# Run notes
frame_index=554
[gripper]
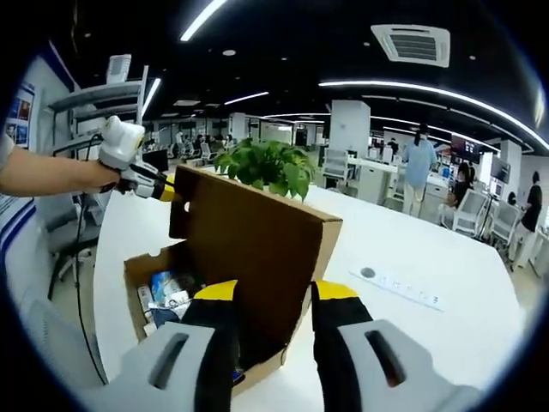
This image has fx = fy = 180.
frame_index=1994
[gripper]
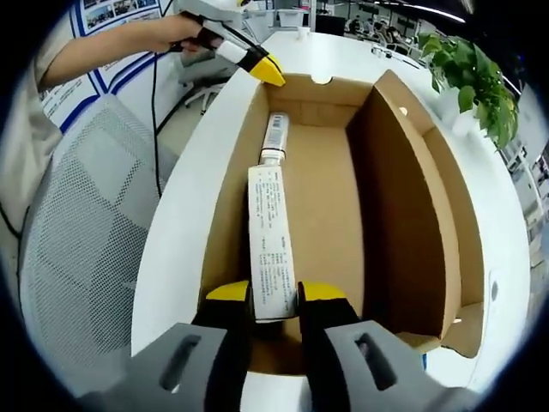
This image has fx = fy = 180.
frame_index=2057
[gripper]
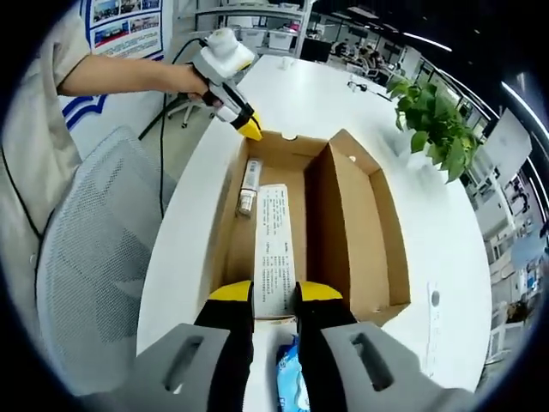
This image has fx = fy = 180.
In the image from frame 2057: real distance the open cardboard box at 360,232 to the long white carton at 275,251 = 0.18 meters
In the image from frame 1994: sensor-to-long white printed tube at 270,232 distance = 0.12 meters
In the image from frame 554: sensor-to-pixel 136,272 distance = 0.27 meters
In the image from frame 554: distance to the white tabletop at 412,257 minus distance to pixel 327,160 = -2.84 meters
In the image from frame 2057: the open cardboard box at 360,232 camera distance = 0.25 meters
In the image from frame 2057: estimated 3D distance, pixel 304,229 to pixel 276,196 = 0.17 meters
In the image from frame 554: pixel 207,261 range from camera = 0.26 meters
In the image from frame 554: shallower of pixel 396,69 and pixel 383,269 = pixel 383,269
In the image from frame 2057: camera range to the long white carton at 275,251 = 0.12 meters
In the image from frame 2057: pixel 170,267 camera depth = 0.24 meters
